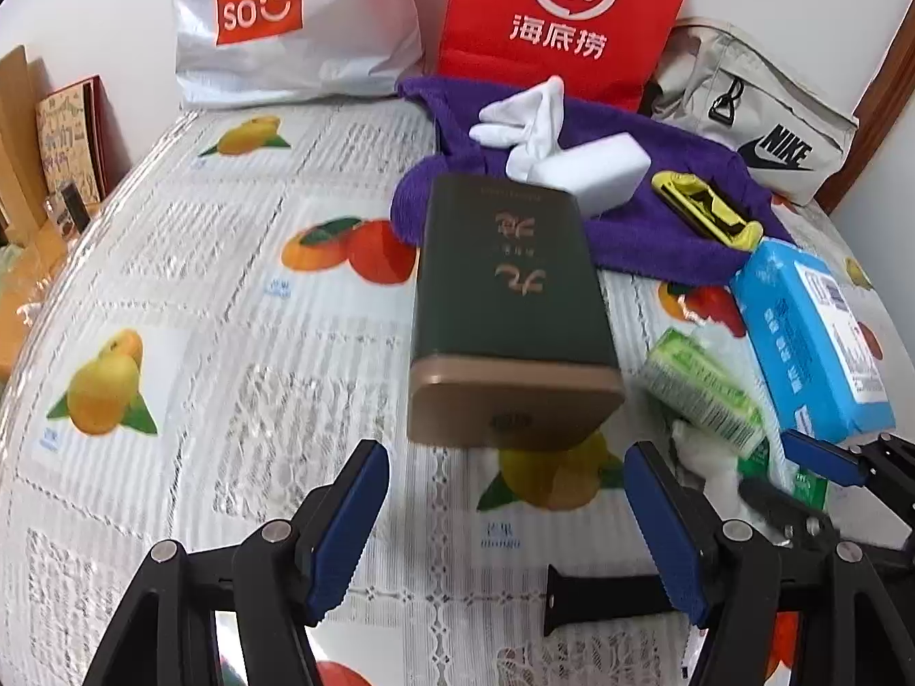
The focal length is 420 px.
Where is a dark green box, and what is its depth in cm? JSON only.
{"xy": [507, 296], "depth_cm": 16.0}
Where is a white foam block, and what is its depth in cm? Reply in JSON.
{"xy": [596, 173], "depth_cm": 23.7}
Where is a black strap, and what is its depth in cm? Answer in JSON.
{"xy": [602, 606], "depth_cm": 15.6}
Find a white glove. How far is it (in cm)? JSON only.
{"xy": [527, 126], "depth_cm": 29.9}
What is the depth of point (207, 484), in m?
0.142
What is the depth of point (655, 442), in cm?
21.2
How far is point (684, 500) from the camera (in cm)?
8.4
